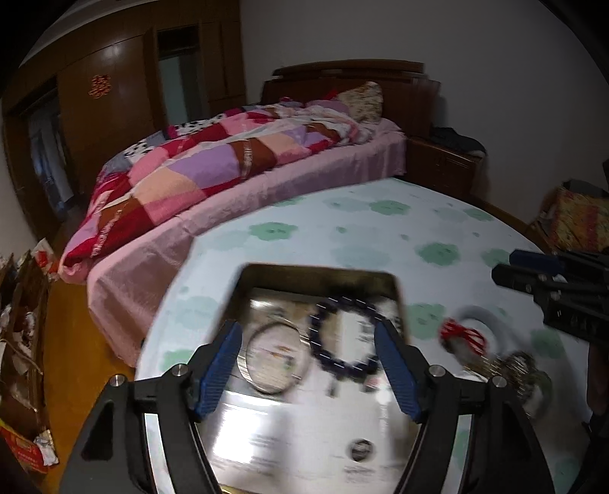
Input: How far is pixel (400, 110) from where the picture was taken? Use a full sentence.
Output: In this image, the depth of pixel (400, 110) is roughly 53.6 inches.
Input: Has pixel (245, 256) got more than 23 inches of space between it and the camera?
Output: No
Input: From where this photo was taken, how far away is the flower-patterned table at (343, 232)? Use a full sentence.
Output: From the viewpoint of this photo, the flower-patterned table at (343, 232) is 12.6 inches away.
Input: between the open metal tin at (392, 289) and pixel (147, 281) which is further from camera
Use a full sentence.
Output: Comparing the open metal tin at (392, 289) with pixel (147, 281), the object at greater depth is pixel (147, 281).
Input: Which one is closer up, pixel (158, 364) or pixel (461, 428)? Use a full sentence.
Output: For pixel (158, 364) versus pixel (461, 428), closer to the camera is pixel (461, 428).
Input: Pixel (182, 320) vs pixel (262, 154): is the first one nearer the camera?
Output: Yes
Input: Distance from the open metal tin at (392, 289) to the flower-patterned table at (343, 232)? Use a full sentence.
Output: The vector from the flower-patterned table at (343, 232) to the open metal tin at (392, 289) has a length of 5.3 inches.
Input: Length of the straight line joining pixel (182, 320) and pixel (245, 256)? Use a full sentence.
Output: As the crow flies, pixel (182, 320) to pixel (245, 256) is 4.5 inches.
